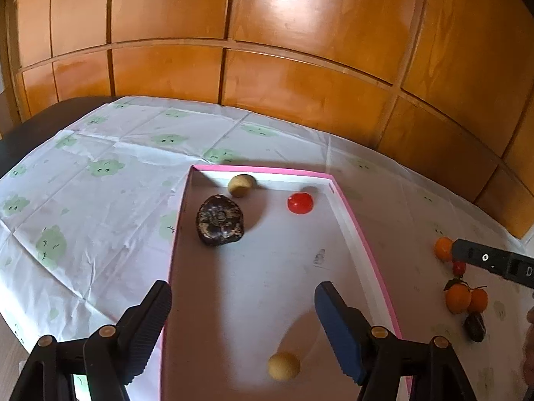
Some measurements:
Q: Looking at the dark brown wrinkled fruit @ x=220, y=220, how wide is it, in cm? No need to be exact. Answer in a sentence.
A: The dark brown wrinkled fruit @ x=220, y=220 measures 5 cm across.
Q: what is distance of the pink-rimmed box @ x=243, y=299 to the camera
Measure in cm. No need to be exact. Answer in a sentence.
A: In this image, the depth of the pink-rimmed box @ x=243, y=299 is roughly 20 cm.
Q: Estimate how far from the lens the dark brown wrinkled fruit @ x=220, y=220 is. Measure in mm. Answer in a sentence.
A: From the viewpoint of this photo, the dark brown wrinkled fruit @ x=220, y=220 is 224 mm away.
